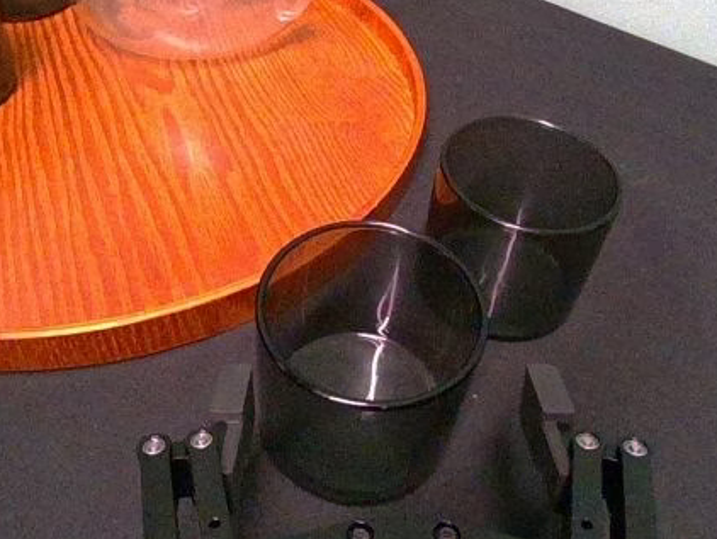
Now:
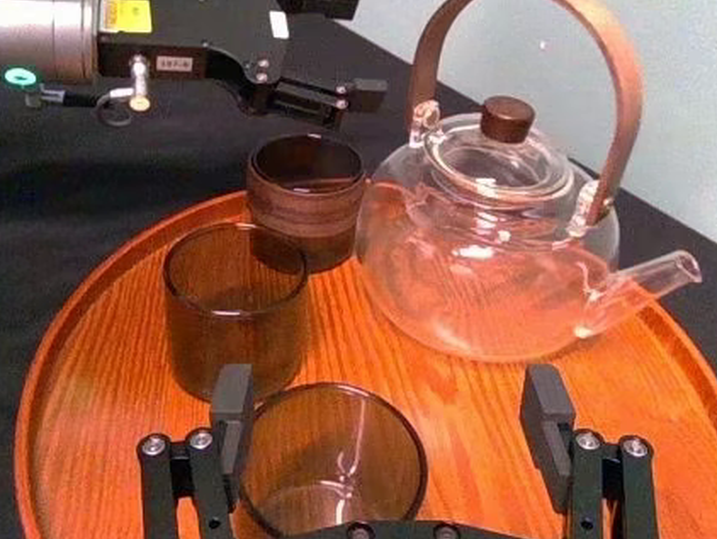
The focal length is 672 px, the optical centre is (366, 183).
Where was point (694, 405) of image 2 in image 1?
[392, 66]
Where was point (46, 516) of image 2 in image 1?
out of view
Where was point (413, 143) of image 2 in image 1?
out of view
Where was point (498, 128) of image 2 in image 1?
out of view
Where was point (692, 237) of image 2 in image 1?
out of view
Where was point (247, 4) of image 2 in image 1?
out of view
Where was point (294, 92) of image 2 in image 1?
out of view
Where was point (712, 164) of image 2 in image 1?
out of view
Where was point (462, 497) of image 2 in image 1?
[175, 154]
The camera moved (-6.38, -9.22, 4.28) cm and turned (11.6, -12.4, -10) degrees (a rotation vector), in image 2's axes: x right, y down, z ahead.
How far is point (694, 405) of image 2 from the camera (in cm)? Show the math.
In image 1: (392, 66)
Lens distortion: small
Corrected for the turn = (392, 66) rotated by (-11.6, 12.4, 10) degrees = (548, 221)
Parallax in y = 221 - 405 = -184 px
Pixels from centre = 221 - 183 = 38 px
Depth = (focal length × move down - pixels from centre × move ahead) / parallax = (672 × (-9.22) - 38 × 4.28) / (-184) = (-6195.84 - 162.64) / (-184) = -6358.48 / (-184) = 34.6 cm
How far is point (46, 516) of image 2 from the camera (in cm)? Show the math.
In image 1: out of view, so can't triangulate
Estimated depth ≈ 26.0 cm
